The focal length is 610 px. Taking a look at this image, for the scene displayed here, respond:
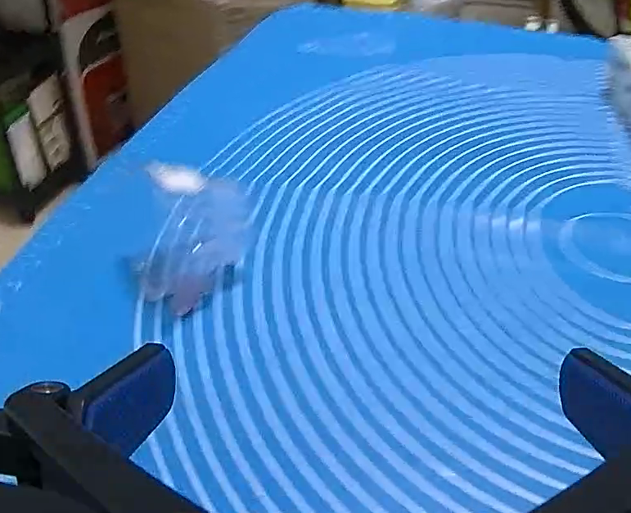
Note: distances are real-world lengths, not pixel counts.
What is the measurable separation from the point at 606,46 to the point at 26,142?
960 mm

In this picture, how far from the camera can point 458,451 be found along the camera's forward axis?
8.65 inches

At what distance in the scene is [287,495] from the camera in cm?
20.9

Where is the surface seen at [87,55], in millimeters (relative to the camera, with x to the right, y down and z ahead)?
(-446, -377, 1082)

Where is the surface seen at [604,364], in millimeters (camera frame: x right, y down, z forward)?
(62, 24, 122)

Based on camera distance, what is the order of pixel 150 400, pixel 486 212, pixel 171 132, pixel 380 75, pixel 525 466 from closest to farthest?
pixel 150 400
pixel 525 466
pixel 486 212
pixel 171 132
pixel 380 75

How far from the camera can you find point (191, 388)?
0.247 metres

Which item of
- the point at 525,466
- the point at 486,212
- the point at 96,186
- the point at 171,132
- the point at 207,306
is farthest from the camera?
the point at 171,132

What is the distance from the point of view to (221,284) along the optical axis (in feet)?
0.971

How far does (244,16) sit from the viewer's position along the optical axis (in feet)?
3.315

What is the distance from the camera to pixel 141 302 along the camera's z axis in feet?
0.938

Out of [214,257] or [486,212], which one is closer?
[214,257]

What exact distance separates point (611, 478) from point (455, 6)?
182.5 centimetres

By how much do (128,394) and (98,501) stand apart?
52 millimetres

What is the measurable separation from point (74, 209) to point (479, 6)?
1.895m

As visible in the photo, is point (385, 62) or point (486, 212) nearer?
point (486, 212)

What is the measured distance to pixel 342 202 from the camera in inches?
13.52

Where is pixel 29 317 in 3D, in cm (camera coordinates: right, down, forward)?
(-14.2, 3.2, 27.9)

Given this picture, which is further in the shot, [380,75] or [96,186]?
[380,75]

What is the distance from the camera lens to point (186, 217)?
0.267 meters

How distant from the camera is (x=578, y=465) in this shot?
0.209 metres

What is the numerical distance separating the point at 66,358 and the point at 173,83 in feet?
3.033

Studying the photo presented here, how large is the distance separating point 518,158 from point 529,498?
0.235 m
